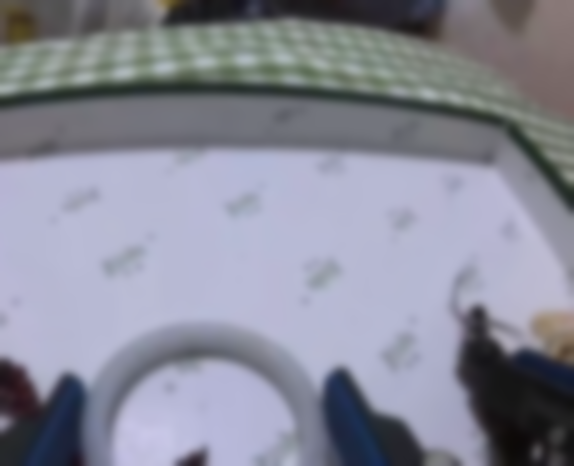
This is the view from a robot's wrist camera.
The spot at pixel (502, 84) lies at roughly 50 cm from the camera.
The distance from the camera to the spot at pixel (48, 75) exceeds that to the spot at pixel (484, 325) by 10 cm.
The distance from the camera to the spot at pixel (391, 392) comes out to 14 cm.
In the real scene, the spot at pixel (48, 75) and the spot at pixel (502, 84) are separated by 53 cm, point to point.
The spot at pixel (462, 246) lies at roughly 20 cm from the camera.
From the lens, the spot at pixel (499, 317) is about 17 cm away.
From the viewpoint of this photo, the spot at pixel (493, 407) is 13 cm away.
